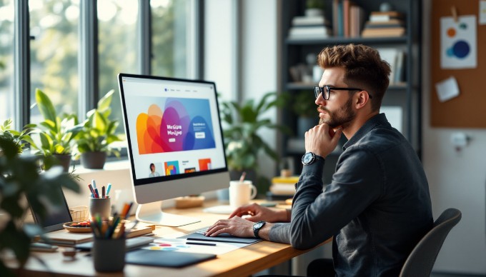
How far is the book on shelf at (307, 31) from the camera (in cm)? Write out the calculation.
Opposite edges: (288, 33), (330, 32)
Physical size across the line of sight ~ 28.6 cm
Size in pixels = sqrt((330 - 288)**2 + (33 - 32)**2) = 42 px
Focal length ~ 640 px
Depth = focal length * physical size / size in pixels = 640 * 28.6 / 42 = 435.8 cm
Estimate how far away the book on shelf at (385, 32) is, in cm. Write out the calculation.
Opposite edges: (361, 33), (404, 31)
Physical size across the line of sight ~ 27.9 cm
Size in pixels = sqrt((404 - 361)**2 + (33 - 31)**2) = 43 px
Depth = focal length * physical size / size in pixels = 640 * 27.9 / 43 = 415.3 cm
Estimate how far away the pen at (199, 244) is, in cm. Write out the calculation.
Opposite edges: (185, 242), (216, 244)
Physical size across the line of sight ~ 9.7 cm
Size in pixels = sqrt((216 - 185)**2 + (244 - 242)**2) = 31 px
Depth = focal length * physical size / size in pixels = 640 * 9.7 / 31 = 200.3 cm
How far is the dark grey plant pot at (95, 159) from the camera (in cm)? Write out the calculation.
Opposite edges: (80, 159), (106, 159)
Physical size across the line of sight ~ 11.0 cm
Size in pixels = 106 - 80 = 26 px
Depth = focal length * physical size / size in pixels = 640 * 11.0 / 26 = 270.8 cm
